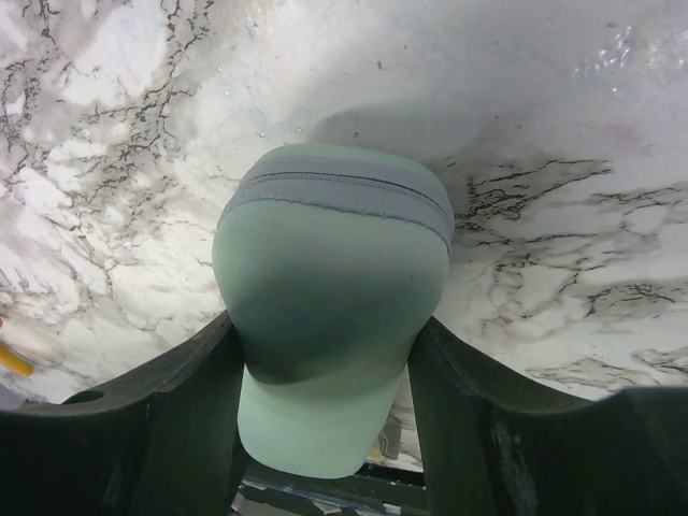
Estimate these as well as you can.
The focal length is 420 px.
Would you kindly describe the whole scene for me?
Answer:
A pale green, padded-looking item with a grey stitched band sits between two black gripper fingers, above a white and grey marbled surface. A bit of something yellow-orange shows at the left edge, and some partly hidden items are visible near the bottom.
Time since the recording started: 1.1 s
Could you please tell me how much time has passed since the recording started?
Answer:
1.1 seconds
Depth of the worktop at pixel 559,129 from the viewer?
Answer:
Approx. 11.5 centimetres.
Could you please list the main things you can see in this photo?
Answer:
A pale green padded item, black gripper fingers, a marbled surface and part of a yellow-orange object.
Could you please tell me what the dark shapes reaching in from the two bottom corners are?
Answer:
The gripper's fingers.
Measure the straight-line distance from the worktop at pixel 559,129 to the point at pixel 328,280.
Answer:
Approx. 7.5 centimetres.
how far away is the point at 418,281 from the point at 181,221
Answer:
Approx. 14.1 centimetres.
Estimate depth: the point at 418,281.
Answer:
Approx. 10.8 centimetres.
